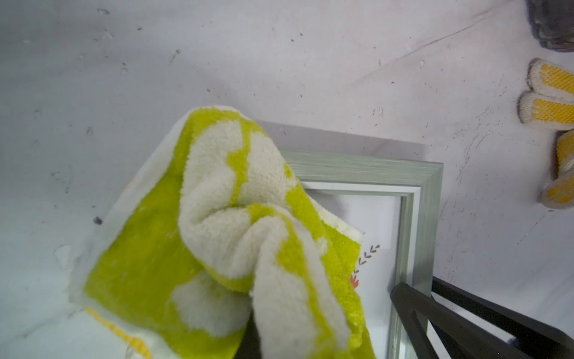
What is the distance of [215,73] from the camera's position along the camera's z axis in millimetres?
119

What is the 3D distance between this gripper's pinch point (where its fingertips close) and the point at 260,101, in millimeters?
101

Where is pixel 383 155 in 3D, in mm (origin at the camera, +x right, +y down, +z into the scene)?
(76, -16, 155)

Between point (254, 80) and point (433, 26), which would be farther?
point (433, 26)

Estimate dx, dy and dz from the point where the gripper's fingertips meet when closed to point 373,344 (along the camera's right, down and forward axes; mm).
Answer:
(70, 73, 62)

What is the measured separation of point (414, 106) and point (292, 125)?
106 mm

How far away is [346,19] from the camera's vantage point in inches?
5.55

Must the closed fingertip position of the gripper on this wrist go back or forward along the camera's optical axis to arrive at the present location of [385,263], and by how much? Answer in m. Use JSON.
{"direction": "forward", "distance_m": 0.057}

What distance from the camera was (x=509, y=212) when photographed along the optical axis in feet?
0.671

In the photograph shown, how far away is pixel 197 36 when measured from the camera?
11.5 centimetres

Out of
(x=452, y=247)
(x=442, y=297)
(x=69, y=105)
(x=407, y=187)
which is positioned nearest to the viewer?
(x=69, y=105)

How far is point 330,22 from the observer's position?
13.7cm

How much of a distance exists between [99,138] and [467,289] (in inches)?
12.20

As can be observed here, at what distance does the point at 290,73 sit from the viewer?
0.131m

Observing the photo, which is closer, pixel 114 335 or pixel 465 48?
pixel 114 335

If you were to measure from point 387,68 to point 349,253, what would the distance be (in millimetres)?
131

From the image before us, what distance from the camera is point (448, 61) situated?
0.170 m

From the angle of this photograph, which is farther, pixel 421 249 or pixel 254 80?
pixel 421 249

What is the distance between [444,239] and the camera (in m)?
0.180

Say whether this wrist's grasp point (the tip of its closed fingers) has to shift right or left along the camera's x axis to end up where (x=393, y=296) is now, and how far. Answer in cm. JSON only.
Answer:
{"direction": "right", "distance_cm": 8.1}

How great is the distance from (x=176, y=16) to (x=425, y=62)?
0.182 meters

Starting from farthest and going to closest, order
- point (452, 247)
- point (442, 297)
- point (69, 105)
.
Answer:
1. point (452, 247)
2. point (442, 297)
3. point (69, 105)

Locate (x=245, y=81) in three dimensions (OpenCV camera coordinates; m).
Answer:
(-0.024, -0.055, 0.124)

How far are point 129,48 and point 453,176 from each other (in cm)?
25.1

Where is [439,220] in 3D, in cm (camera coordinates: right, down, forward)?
(13.7, 3.6, 17.6)

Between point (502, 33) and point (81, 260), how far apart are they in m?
0.362

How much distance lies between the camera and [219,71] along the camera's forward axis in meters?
0.119
